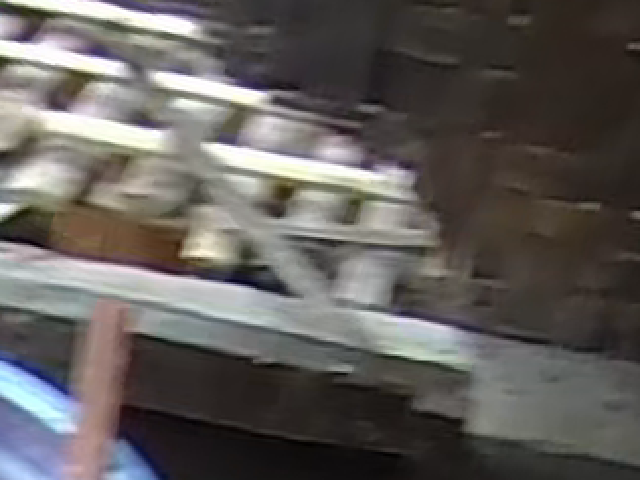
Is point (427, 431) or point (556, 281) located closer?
point (427, 431)

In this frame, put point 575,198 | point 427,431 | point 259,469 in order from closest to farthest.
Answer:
point 427,431 < point 259,469 < point 575,198

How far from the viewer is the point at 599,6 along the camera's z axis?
752mm

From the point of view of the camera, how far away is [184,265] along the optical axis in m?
0.929

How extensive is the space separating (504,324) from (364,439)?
20.2cm

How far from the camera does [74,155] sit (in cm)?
98.4

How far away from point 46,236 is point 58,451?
1.015ft

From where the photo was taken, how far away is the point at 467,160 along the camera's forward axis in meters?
0.841

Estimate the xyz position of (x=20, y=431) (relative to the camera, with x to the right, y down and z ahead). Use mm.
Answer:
(-146, 94, 693)

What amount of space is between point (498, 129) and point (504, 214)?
2.33 inches

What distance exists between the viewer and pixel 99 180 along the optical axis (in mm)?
977

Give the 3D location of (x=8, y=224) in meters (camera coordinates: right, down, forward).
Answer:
(-0.211, -0.011, 0.964)

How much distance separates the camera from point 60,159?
3.220 feet

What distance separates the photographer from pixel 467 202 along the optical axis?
0.860m

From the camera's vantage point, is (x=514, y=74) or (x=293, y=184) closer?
(x=514, y=74)

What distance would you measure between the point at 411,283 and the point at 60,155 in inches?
10.26

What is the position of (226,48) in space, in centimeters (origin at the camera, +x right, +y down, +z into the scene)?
(-5.7, -11.7, 86.8)

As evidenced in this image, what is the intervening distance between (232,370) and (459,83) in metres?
0.218

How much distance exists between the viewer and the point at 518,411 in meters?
0.839

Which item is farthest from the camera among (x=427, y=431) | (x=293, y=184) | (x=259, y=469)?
(x=293, y=184)

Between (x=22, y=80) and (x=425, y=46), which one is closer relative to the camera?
(x=425, y=46)

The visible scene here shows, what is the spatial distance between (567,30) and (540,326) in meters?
0.206

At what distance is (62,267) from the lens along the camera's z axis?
91.3cm
